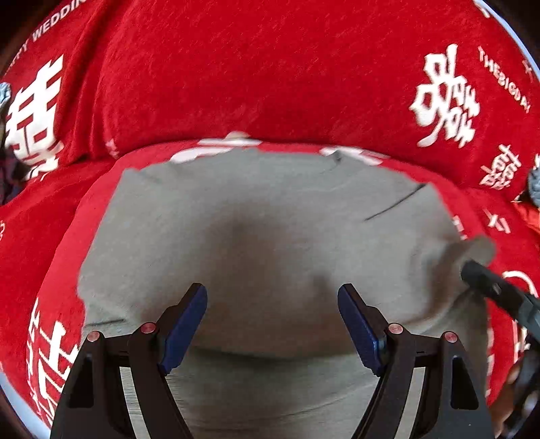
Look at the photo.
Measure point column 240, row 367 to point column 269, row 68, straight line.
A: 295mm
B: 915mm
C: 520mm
A: 295mm
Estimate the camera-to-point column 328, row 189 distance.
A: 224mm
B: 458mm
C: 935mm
A: 224mm
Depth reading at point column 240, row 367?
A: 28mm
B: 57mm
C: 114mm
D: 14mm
C: 114mm
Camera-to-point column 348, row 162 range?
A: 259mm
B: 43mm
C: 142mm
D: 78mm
A: 259mm
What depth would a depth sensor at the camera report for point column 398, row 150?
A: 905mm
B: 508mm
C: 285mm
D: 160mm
C: 285mm
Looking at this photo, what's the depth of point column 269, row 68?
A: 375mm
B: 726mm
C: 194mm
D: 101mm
C: 194mm
